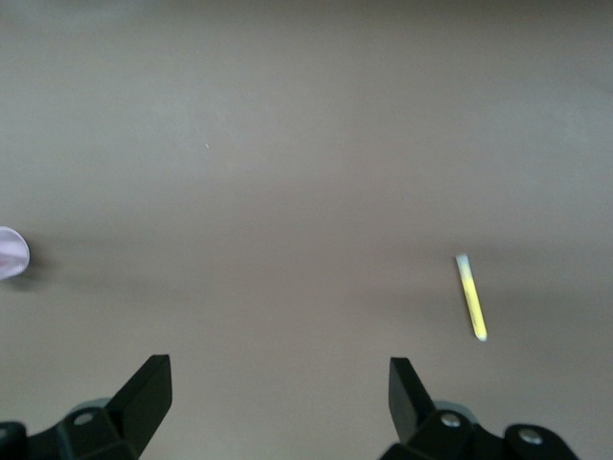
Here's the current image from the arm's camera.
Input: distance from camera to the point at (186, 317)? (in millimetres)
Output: 607 millimetres
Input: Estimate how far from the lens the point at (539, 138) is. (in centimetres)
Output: 51 centimetres
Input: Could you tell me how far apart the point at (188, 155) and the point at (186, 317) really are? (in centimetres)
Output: 26 centimetres
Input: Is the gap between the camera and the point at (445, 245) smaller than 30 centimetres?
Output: no
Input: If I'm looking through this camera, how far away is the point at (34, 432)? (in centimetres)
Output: 68 centimetres
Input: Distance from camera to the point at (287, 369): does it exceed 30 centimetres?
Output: yes
